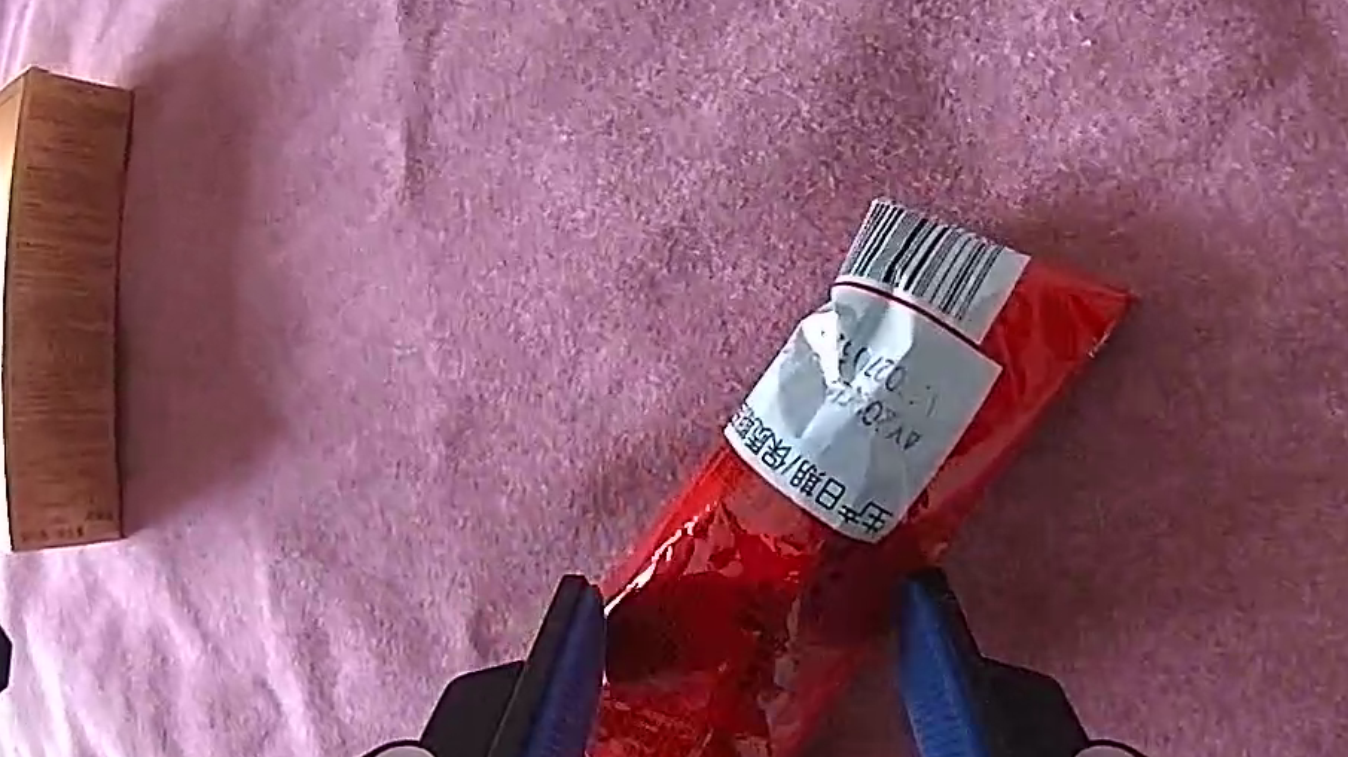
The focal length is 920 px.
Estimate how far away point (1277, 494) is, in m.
0.11
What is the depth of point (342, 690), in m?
0.17
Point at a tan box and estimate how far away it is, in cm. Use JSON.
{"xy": [37, 338], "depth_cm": 18.0}
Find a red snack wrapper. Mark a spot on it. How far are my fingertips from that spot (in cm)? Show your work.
Where the fingertips would meet: pixel (754, 619), depth: about 12.9 cm
Red snack wrapper: pixel (749, 606), depth: about 11.8 cm
Forward = object depth - fingertip depth = 11.8 - 12.9 = -1.1 cm
Right of the fingertips: about -0.1 cm
Down from the fingertips: about -0.5 cm
Distance = sqrt(forward^2 + right^2 + down^2) = sqrt((-1.1)^2 + (-0.1)^2 + (-0.5)^2) = 1.2 cm
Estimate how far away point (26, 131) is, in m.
0.17
